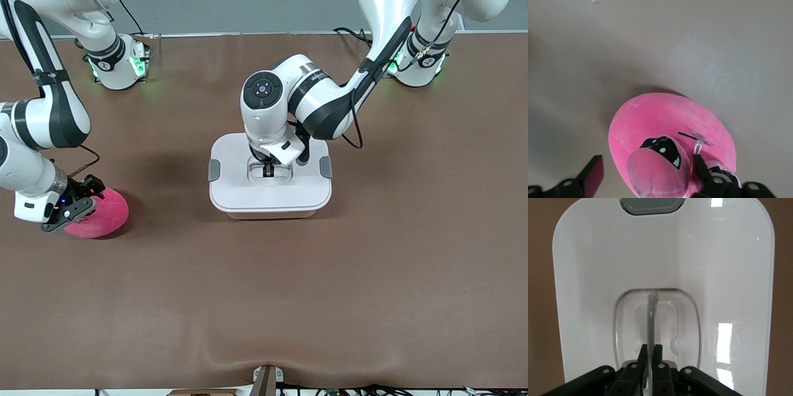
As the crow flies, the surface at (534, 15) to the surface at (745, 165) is 445 millimetres.
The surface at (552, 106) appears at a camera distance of 298 millimetres.
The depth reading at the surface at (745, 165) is 310 millimetres.
